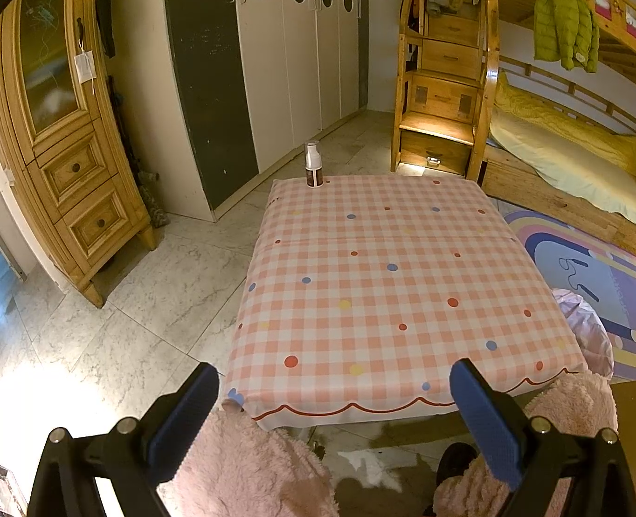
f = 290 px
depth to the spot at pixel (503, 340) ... 11.3 inches.
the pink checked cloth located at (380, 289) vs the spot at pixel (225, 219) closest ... The pink checked cloth located at (380, 289).
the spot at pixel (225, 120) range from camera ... 43.9 inches.
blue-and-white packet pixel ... Not in this picture.
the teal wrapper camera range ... No teal wrapper visible.
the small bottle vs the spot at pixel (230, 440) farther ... The small bottle.
